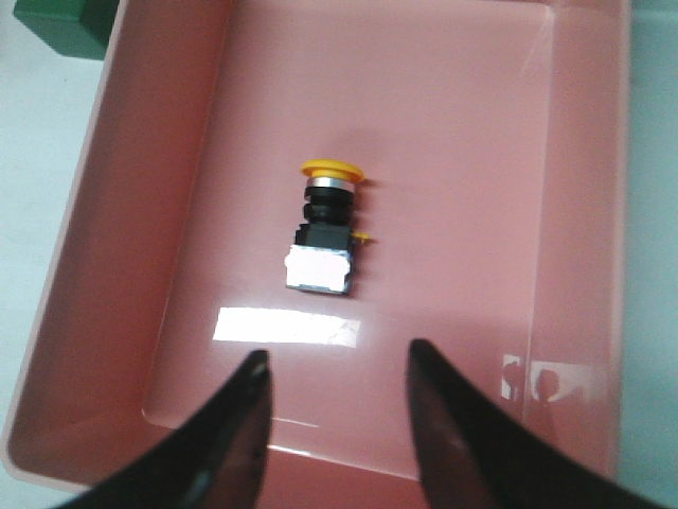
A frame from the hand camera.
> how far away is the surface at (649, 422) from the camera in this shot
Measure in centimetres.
About 28 centimetres from the camera.
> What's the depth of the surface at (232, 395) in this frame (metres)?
Looks like 0.09 metres.
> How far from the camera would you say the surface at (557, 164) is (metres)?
Looks like 0.30 metres.
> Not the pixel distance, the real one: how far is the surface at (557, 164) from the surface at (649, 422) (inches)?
~6 inches
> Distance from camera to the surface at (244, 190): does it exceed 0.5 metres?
No.
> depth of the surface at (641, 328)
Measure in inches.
It's roughly 12 inches from the lens.
